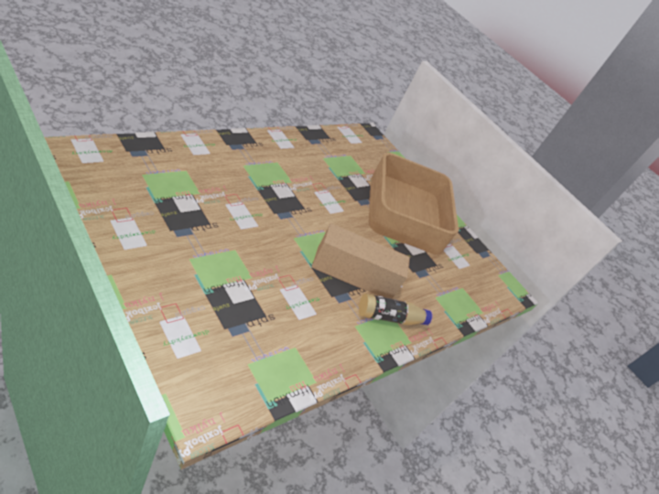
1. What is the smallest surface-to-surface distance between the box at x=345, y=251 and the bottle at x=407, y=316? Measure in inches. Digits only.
0.9
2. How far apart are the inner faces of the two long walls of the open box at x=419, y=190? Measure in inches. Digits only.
6.8
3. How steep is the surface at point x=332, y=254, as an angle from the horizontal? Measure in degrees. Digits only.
90
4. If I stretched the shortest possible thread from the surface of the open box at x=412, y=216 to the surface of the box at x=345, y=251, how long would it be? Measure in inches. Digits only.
4.9
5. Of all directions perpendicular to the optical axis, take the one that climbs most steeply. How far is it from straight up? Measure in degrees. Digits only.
40
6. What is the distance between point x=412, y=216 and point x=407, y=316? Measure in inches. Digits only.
13.8
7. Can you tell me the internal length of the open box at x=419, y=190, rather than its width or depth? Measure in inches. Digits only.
8.7
